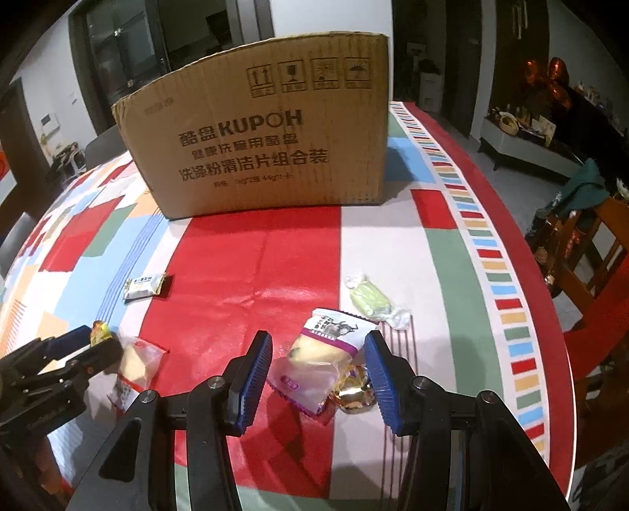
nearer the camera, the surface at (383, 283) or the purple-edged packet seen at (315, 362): the purple-edged packet seen at (315, 362)
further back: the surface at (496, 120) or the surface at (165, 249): the surface at (496, 120)
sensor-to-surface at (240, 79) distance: 12.1 cm
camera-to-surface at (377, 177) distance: 18.8 cm
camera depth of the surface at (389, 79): 12.1 cm
